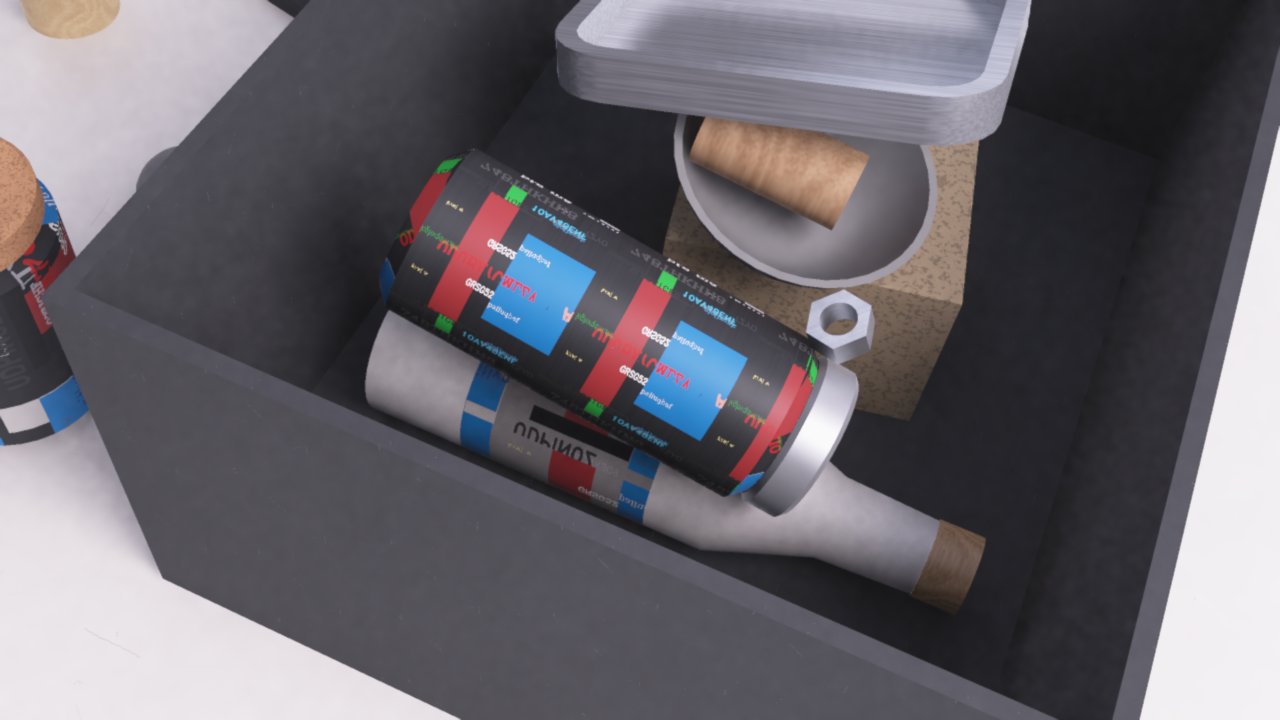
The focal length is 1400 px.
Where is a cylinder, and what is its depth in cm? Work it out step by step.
Pixel: (783, 165)
Opposite edges: (704, 120), (851, 193)
Size in pixels = sqrt((851 - 704)^2 + (193 - 120)^2) = 164 px
Physical size ≈ 5.6 cm
Depth = focal length * physical size / size in pixels = 1400 * 5.6 / 164 = 47.8 cm
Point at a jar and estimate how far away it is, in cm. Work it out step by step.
Pixel: (617, 333)
Opposite edges: (408, 215), (830, 456)
Size in pixels = sqrt((830 - 408)^2 + (456 - 215)^2) = 486 px
Physical size ≈ 15.2 cm
Depth = focal length * physical size / size in pixels = 1400 * 15.2 / 486 = 43.8 cm
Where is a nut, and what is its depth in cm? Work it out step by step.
Pixel: (838, 311)
Opposite edges: (809, 339), (872, 314)
Size in pixels = sqrt((872 - 809)^2 + (339 - 314)^2) = 68 px
Physical size ≈ 2.1 cm
Depth = focal length * physical size / size in pixels = 1400 * 2.1 / 68 = 43.2 cm
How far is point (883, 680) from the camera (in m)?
0.338
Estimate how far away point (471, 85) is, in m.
0.594
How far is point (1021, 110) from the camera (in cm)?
69.0
